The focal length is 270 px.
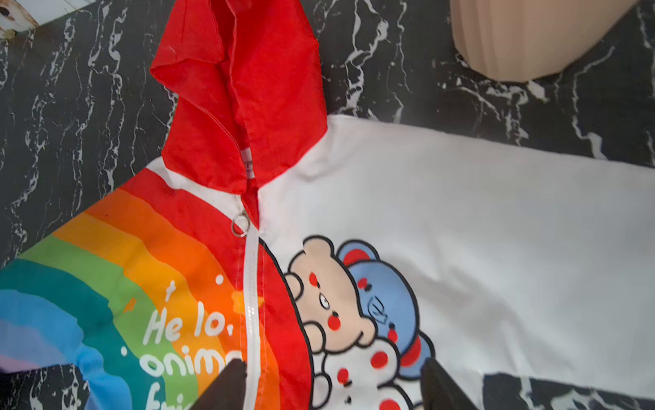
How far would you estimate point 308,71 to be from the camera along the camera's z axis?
0.27 metres

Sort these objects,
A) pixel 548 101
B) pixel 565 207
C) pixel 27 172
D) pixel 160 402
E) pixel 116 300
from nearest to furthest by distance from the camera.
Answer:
pixel 565 207 → pixel 548 101 → pixel 160 402 → pixel 116 300 → pixel 27 172

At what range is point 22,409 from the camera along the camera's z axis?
0.33 metres

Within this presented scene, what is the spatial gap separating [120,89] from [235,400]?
1.496 feet

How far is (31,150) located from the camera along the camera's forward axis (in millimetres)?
428

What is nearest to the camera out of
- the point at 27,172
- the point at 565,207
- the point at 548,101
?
the point at 565,207

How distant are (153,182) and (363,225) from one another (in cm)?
24.2

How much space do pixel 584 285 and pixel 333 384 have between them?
7.70 inches

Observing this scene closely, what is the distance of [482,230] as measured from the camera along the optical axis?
0.696ft

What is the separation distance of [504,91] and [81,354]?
46.5 centimetres

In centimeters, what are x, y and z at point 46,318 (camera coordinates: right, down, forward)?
(-30.6, 11.6, 30.2)

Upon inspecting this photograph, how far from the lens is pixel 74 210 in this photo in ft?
1.22

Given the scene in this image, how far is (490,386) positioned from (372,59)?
0.921 feet

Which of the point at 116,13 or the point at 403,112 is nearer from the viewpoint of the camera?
the point at 403,112

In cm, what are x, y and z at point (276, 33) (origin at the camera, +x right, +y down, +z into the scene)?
(-4.8, -15.0, 26.6)

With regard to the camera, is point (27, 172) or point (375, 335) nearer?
point (375, 335)

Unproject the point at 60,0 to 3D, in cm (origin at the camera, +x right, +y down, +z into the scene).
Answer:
(-44.7, -31.9, 48.4)

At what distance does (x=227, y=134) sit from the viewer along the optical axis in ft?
0.91

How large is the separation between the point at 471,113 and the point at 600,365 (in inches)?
7.57

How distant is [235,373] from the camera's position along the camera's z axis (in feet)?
0.33

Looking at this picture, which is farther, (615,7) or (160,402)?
(160,402)

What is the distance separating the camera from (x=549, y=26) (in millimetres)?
168

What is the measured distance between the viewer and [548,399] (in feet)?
0.59
